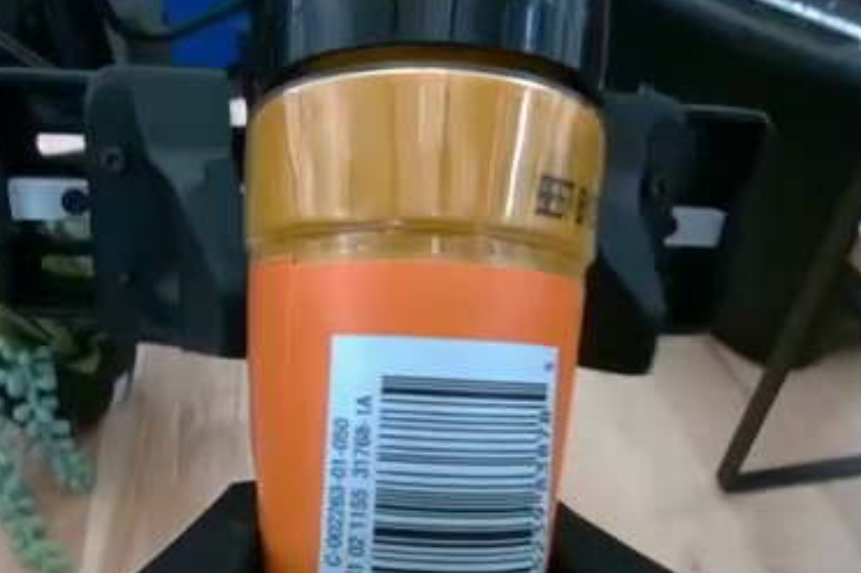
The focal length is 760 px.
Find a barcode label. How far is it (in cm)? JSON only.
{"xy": [437, 511], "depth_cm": 7.7}
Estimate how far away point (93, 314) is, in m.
0.180
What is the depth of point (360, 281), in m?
0.078
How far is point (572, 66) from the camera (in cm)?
8.0
